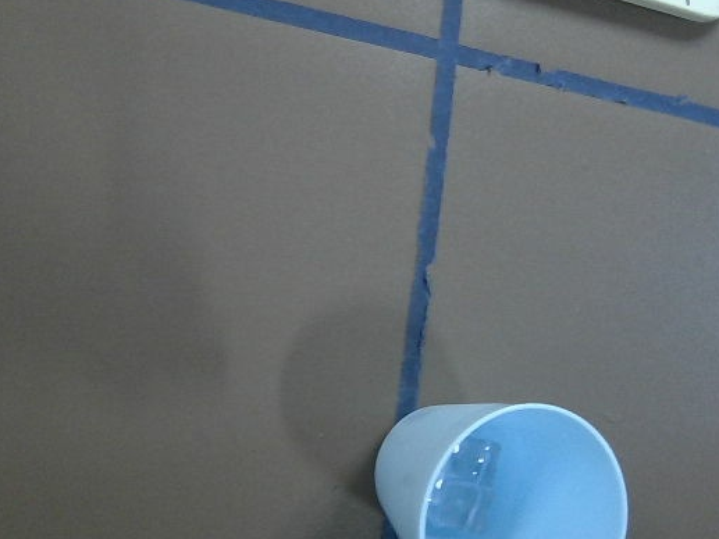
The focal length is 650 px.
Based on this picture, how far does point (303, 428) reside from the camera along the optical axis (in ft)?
0.901

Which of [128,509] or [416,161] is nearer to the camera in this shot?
[128,509]

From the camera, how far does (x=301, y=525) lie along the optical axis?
27.0 cm

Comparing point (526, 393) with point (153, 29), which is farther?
point (526, 393)

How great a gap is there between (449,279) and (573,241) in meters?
0.069

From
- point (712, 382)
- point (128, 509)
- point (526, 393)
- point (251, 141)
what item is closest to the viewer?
point (128, 509)

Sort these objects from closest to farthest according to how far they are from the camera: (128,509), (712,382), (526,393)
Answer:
(128,509)
(526,393)
(712,382)

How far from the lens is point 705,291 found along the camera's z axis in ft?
1.108

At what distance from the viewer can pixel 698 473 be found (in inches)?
12.88

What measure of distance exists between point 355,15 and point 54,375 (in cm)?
20.0

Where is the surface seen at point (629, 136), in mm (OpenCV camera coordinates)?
(138, -68, 332)

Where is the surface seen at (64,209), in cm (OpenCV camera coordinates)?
(-11.6, -2.4, 25.8)

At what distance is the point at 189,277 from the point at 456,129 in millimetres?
140

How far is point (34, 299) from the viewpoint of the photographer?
252 mm

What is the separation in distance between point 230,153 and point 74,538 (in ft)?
0.544

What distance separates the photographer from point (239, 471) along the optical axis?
0.874 feet

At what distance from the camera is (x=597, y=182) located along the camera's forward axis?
0.325m

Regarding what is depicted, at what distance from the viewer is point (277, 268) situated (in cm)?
27.8

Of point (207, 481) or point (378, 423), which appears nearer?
point (207, 481)

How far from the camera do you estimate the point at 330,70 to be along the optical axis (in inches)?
11.49

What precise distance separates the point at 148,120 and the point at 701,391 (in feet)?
0.982

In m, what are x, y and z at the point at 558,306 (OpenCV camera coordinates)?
(0.097, 0.018, 0.313)

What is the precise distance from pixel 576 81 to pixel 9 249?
0.881ft
